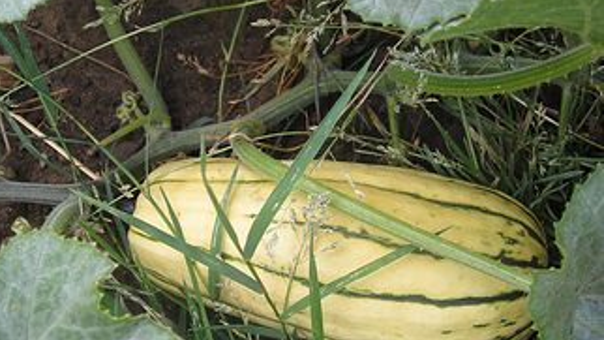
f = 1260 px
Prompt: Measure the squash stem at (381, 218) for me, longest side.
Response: approximately 147 millimetres

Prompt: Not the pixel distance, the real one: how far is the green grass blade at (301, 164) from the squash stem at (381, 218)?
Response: approximately 45 millimetres

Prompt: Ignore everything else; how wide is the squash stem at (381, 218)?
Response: approximately 7 millimetres

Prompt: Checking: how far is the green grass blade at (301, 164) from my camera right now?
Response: approximately 578 millimetres

